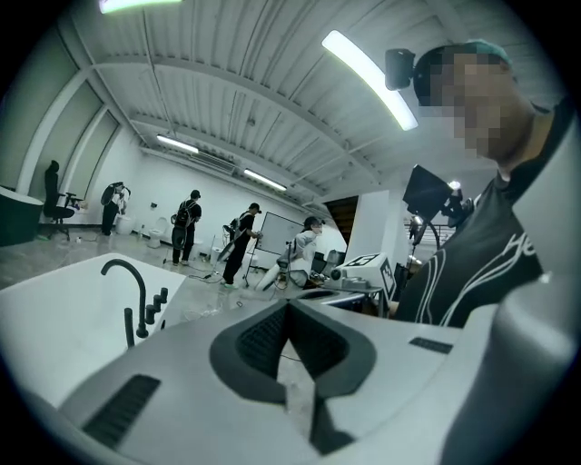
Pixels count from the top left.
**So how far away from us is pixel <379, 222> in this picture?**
roughly 2.44 meters

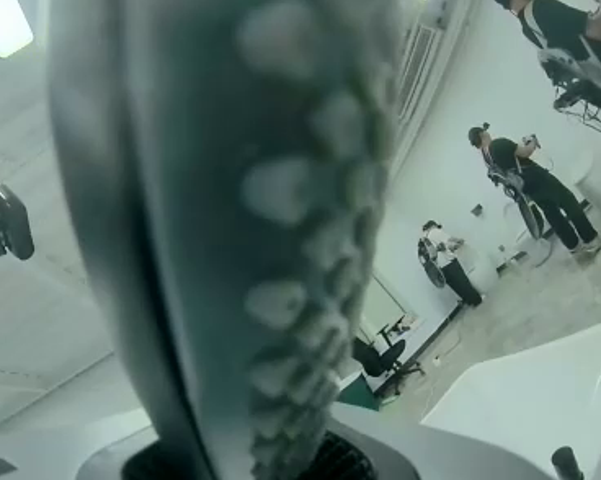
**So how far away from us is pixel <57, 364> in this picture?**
roughly 2.10 meters

